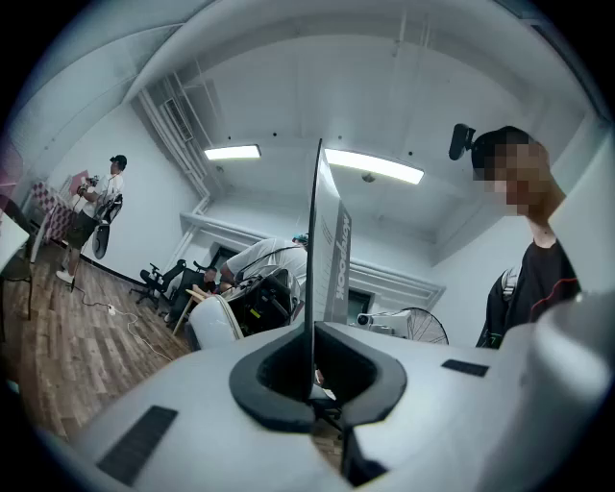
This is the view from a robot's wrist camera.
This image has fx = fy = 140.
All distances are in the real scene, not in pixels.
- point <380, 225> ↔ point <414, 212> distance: 66 cm
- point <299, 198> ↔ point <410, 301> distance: 296 cm
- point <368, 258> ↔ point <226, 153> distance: 281 cm
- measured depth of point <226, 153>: 179 cm
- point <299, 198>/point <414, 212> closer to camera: Point <414, 212>
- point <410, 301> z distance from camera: 226 cm
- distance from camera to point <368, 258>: 229 cm
